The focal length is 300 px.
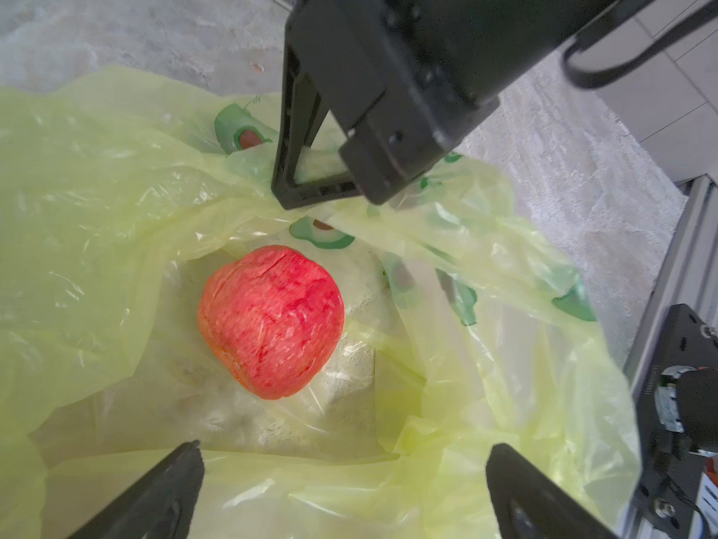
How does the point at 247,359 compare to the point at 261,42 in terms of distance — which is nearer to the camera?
the point at 247,359

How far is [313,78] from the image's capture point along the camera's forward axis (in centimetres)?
8.6

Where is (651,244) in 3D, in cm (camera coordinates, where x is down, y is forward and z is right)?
(-2.6, 35.3, 32.7)

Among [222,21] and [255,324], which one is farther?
[222,21]

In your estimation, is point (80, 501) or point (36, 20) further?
point (36, 20)

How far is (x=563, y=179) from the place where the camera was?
332 millimetres

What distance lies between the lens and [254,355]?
12.9cm

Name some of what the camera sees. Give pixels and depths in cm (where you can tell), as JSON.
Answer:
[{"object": "yellow-green plastic bag", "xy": [67, 209]}, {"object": "red apple", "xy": [271, 322], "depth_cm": 13.1}]

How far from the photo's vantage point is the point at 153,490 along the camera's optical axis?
2.68 inches

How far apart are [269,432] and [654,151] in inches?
21.35

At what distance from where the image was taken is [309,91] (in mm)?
114

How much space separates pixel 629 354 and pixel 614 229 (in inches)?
4.91

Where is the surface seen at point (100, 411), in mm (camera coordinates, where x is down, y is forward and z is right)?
(69, 148, -135)

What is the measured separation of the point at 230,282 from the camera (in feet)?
0.45

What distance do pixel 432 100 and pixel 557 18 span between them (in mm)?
31

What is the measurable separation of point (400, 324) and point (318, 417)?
8.0 cm

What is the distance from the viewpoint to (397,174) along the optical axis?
0.09m

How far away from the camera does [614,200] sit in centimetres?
35.2
